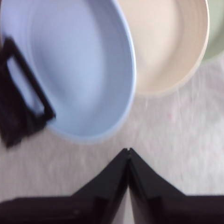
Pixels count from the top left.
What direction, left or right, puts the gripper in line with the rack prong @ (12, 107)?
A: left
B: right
A
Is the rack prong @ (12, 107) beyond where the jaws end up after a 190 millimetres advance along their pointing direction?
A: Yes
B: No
B
